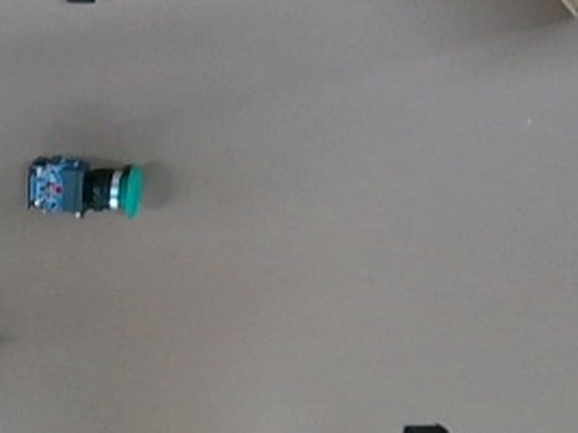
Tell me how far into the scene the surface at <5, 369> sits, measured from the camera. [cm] 66.4 cm
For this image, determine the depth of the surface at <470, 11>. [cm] 59.3 cm
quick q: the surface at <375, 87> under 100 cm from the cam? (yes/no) Yes
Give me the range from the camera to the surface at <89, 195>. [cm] 59.8 cm
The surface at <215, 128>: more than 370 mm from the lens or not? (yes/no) Yes
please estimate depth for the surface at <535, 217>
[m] 0.653 m
